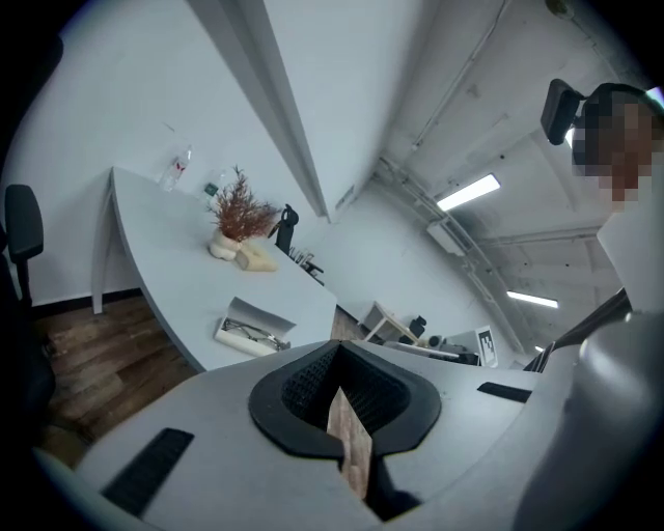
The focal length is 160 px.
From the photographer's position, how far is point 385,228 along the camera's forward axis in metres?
3.525

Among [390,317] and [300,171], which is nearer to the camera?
[300,171]

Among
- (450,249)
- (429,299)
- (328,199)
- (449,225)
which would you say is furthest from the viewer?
(429,299)

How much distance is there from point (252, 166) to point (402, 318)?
4.039 meters

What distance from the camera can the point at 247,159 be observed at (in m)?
0.801

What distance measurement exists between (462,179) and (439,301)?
2865 mm

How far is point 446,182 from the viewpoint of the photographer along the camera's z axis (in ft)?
7.445

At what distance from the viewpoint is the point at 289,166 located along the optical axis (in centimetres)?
120.3

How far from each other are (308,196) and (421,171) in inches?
87.55

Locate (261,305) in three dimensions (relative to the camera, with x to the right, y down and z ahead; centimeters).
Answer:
(-21.7, 12.4, 43.4)

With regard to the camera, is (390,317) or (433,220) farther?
(433,220)

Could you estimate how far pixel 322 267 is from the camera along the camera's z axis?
3.628 metres

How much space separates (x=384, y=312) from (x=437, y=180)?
2745 mm

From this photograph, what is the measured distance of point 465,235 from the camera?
8.716ft

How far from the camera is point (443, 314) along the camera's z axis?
11.604 ft

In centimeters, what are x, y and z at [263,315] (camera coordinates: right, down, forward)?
(-16.5, 11.9, 33.2)

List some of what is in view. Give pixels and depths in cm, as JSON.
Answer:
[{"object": "white vase", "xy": [222, 246], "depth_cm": 43.5}, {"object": "pale yellow block", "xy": [256, 260], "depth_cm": 56.0}, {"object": "case", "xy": [250, 335], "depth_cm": 28.9}]

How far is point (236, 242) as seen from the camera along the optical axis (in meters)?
0.465
